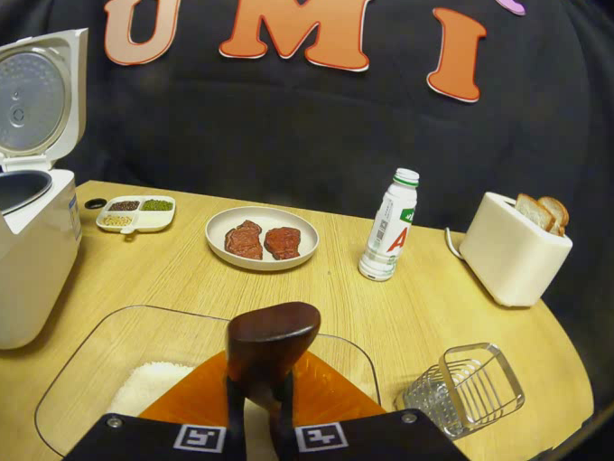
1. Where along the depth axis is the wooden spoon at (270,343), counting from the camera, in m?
Estimated at 0.080 meters.
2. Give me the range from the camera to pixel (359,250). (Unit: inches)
21.5 inches.
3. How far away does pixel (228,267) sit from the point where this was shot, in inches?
17.1 inches, roughly.
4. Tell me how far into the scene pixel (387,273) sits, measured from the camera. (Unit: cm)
44.9 centimeters.
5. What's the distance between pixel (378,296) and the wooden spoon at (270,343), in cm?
~36.7 centimeters
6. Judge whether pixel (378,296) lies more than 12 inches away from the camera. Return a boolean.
true
